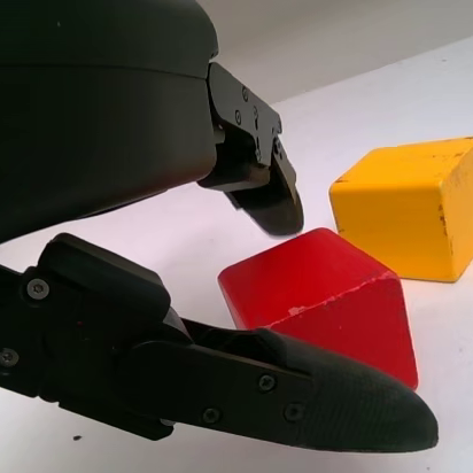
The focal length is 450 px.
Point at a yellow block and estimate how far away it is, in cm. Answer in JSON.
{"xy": [412, 207], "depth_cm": 16.7}
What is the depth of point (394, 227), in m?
0.18
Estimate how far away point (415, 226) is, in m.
0.17
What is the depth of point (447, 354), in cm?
15.2
